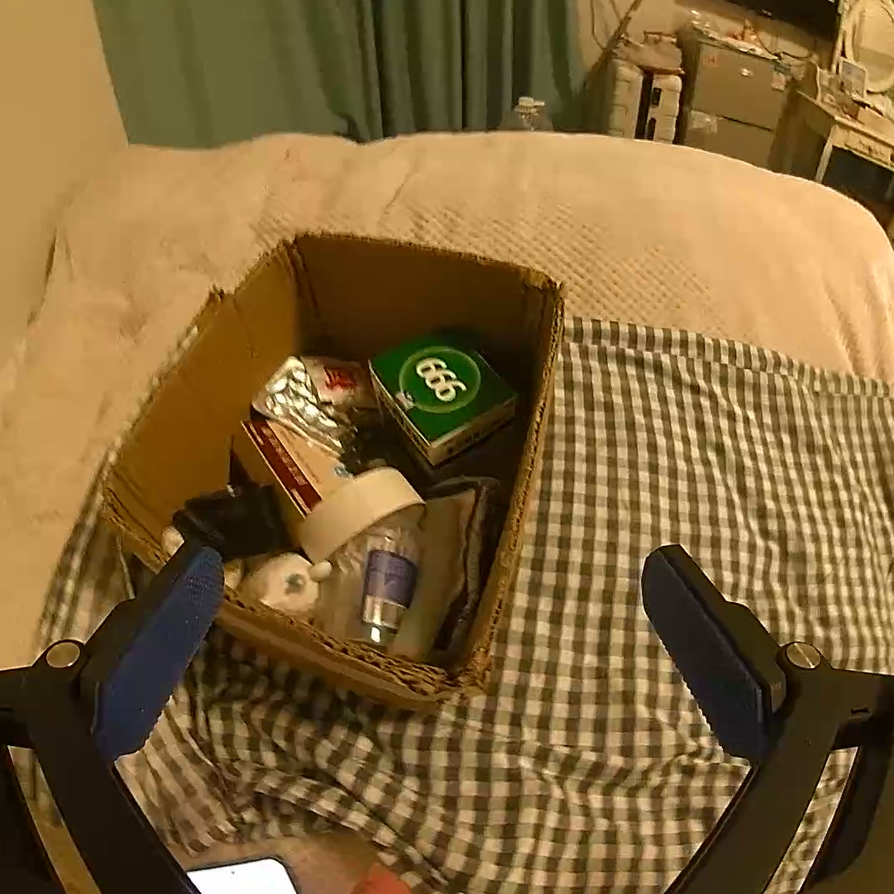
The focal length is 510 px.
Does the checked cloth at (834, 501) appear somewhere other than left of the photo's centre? Yes
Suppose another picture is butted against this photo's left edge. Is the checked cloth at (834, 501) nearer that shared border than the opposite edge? No
